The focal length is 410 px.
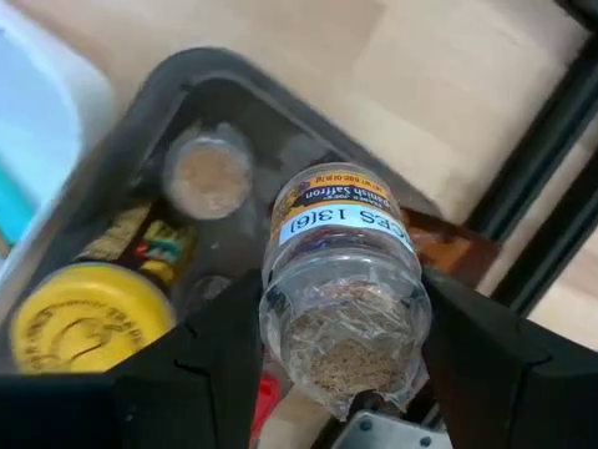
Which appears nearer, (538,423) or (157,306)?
(538,423)

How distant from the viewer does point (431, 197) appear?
258mm

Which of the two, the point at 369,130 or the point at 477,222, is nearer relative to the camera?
the point at 369,130

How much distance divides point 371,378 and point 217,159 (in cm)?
11.2

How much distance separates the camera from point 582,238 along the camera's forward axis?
26.5 centimetres

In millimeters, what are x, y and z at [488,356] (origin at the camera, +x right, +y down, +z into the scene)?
(33, 23, 69)

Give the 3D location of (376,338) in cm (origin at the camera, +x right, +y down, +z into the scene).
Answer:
(1.6, 2.3, 8.1)

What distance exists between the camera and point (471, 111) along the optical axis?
24.1 centimetres

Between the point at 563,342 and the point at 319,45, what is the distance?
191 mm

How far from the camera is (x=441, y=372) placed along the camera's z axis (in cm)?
8.9

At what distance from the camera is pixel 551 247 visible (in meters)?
0.267

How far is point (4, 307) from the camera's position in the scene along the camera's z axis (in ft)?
0.794

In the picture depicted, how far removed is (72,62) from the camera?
0.198m

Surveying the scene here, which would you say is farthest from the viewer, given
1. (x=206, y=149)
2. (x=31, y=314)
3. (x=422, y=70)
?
(x=422, y=70)

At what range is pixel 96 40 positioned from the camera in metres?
0.200

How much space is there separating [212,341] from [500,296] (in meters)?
0.271

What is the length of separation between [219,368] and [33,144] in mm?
201

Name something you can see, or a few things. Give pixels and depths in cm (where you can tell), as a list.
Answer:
- yellow-lidded jar [92,326]: 13.3 cm
- clear spice jar [340,281]
- small jar [207,171]: 16.6 cm
